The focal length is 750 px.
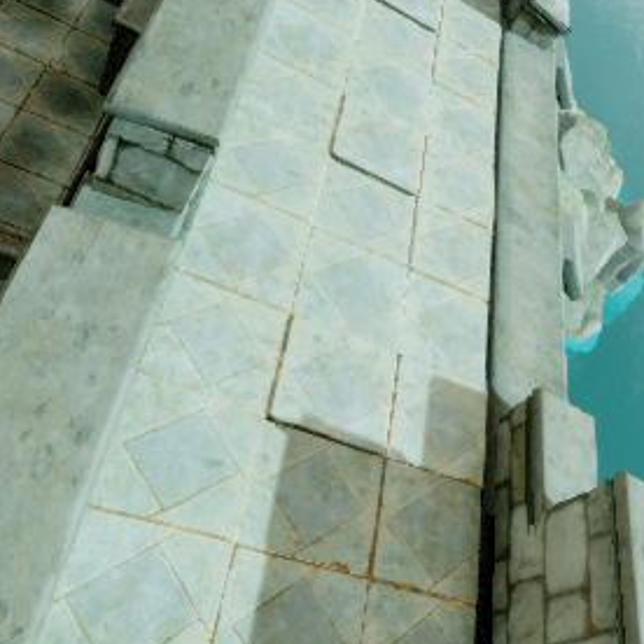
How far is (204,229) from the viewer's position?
567 cm

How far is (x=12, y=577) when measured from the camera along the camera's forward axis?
115 inches

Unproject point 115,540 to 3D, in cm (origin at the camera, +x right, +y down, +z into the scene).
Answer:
(-111, 120, 445)

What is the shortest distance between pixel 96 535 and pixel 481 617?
8.34ft

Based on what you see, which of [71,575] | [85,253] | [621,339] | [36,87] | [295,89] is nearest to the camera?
[85,253]

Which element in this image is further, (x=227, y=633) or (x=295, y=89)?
(x=295, y=89)

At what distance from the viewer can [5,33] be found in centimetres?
1169

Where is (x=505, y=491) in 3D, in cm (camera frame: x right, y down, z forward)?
(138, 124, 545)

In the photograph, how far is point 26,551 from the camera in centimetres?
298

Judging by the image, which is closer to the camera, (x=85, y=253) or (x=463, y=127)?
(x=85, y=253)

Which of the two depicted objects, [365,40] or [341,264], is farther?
[365,40]

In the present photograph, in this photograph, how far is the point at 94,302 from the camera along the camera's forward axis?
3.57 metres

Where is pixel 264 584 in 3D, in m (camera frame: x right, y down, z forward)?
(-0.30, 1.56, 4.66)

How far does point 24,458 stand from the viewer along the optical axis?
315cm

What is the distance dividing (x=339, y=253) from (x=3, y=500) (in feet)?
11.7

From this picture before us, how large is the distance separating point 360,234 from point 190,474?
8.37 feet

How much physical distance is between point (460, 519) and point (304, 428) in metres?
1.34

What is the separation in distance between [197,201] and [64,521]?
3.15 metres

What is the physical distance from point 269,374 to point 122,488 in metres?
1.24

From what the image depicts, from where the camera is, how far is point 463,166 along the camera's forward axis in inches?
287

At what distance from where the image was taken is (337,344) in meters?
5.67

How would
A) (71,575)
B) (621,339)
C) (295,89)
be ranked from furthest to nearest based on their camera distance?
(621,339) > (295,89) > (71,575)

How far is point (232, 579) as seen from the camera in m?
4.61
